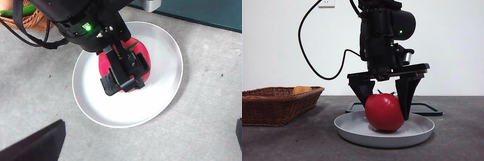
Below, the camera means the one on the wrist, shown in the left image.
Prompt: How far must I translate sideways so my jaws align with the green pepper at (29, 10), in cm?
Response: 23.9 centimeters to the left

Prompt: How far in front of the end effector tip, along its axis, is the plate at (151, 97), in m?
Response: 0.215 meters

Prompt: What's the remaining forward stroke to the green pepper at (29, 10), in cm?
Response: 36.7 centimeters

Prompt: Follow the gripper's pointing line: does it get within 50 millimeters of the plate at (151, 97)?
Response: no

